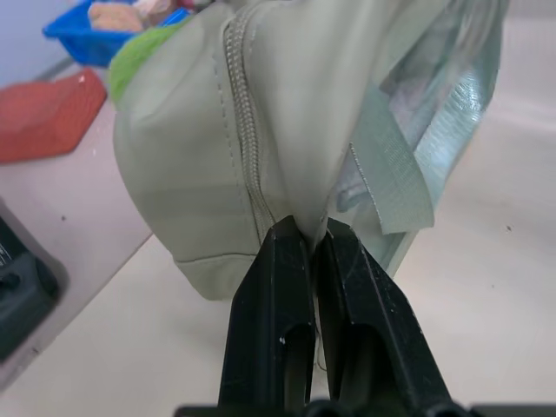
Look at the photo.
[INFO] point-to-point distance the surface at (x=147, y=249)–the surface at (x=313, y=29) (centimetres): 23.5
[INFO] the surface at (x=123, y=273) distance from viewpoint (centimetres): 26.2
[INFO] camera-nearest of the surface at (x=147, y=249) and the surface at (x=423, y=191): surface at (x=423, y=191)
